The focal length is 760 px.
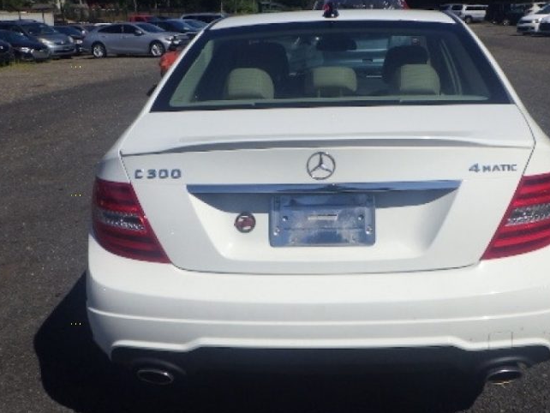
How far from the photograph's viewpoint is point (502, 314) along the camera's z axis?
271 cm

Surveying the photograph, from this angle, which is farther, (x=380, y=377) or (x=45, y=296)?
(x=45, y=296)

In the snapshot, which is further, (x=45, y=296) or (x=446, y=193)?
(x=45, y=296)

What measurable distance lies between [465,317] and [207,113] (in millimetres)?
1392

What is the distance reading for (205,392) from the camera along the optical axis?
11.7 feet

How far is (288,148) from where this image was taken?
2726 millimetres

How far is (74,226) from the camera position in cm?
620

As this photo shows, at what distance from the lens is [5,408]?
11.2 ft

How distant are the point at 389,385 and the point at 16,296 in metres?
2.42

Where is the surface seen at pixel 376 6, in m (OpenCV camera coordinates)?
(1.97, -3.89, 14.73)

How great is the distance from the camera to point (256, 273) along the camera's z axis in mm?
2769

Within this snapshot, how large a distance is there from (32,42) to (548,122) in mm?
23753

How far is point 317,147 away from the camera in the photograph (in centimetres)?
272

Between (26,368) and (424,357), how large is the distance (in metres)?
2.06

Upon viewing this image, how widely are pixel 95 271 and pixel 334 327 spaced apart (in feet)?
3.09

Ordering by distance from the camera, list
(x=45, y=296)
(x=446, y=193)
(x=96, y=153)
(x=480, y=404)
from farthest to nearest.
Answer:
(x=96, y=153) → (x=45, y=296) → (x=480, y=404) → (x=446, y=193)

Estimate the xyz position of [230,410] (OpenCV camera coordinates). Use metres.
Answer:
(-0.19, 0.90, 3.38)

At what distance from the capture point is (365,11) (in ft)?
14.6

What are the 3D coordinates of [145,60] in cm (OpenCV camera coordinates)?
(-516, -583, 3066)

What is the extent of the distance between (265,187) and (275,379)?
4.03ft

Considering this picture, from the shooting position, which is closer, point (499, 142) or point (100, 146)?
point (499, 142)

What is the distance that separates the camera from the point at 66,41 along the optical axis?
31802 mm

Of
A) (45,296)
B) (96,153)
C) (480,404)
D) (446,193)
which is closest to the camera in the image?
(446,193)
